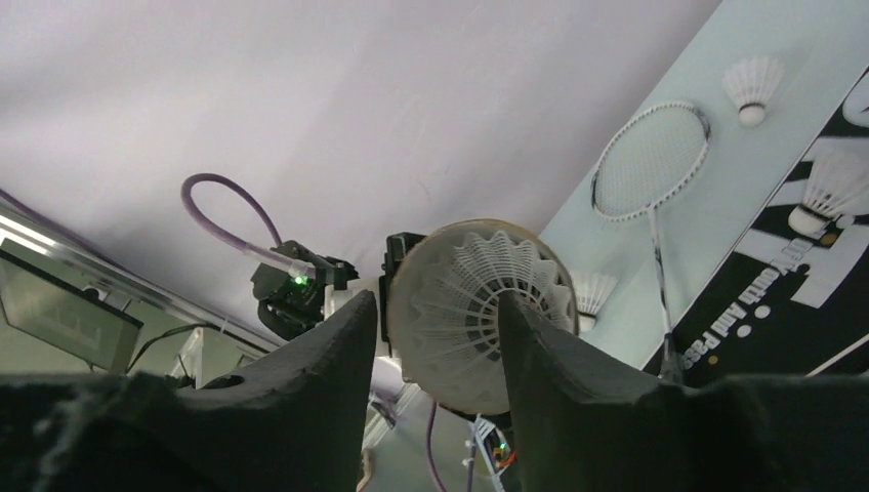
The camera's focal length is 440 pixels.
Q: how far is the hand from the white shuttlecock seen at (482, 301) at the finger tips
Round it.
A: Approximately 0.03 metres.
